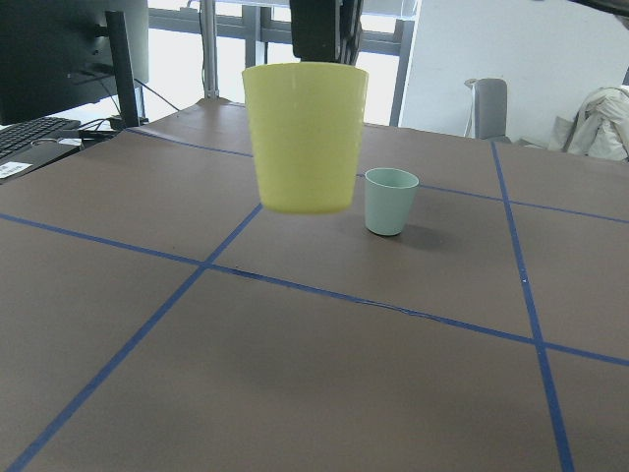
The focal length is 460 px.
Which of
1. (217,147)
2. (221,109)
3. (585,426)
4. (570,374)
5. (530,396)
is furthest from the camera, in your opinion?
(221,109)

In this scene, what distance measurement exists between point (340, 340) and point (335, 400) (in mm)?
81

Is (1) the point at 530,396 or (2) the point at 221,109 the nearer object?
(1) the point at 530,396

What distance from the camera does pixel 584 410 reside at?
0.421m

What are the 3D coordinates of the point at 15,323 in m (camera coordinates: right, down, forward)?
(-0.310, 0.088, 0.472)

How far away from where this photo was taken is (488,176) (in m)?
0.973

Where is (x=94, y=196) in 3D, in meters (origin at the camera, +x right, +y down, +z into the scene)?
(-0.362, -0.069, 0.752)

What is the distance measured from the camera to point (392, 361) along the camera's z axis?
462 millimetres

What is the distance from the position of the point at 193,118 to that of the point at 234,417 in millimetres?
972

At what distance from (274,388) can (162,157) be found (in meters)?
0.657

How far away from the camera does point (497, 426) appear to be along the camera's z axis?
15.74 inches

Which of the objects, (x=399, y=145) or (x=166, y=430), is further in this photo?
(x=399, y=145)

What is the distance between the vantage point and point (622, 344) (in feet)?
1.674

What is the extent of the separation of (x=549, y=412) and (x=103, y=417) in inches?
15.49

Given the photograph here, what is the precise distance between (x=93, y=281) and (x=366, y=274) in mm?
336

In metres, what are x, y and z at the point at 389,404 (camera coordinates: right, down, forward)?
(0.068, 0.150, 0.412)

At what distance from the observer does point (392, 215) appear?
2.276ft

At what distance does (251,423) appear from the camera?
384 millimetres

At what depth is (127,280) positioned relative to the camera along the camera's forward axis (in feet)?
1.803

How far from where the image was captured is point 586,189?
94.9 cm

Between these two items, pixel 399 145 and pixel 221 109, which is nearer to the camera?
pixel 399 145

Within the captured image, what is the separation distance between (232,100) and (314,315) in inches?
41.02

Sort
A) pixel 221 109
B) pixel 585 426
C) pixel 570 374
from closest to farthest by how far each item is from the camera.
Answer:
pixel 585 426 < pixel 570 374 < pixel 221 109
